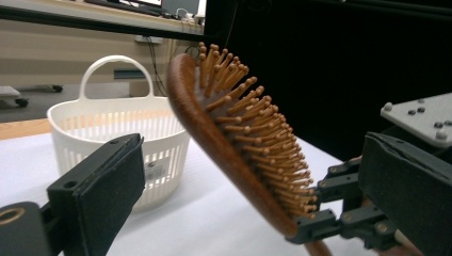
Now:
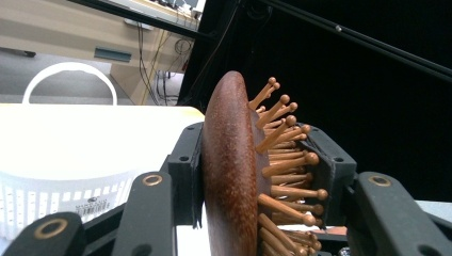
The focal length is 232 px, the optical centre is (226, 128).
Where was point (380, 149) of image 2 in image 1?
hidden
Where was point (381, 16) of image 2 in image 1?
out of view
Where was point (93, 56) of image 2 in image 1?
[113, 78]
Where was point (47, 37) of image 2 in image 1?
[71, 69]
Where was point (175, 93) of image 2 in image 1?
hidden
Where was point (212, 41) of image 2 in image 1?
[219, 41]
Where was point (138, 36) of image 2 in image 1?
[150, 52]
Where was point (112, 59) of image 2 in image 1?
[130, 77]
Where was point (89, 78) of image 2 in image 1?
hidden
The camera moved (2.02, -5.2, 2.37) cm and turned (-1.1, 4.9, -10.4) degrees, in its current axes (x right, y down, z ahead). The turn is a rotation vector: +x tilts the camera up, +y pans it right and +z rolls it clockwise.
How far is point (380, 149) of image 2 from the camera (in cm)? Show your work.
Same point in image 1: hidden, so can't triangulate
Depth ≈ 104.6 cm
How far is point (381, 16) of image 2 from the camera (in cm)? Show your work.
Same point in image 1: out of view, so can't triangulate
Depth ≈ 97.5 cm
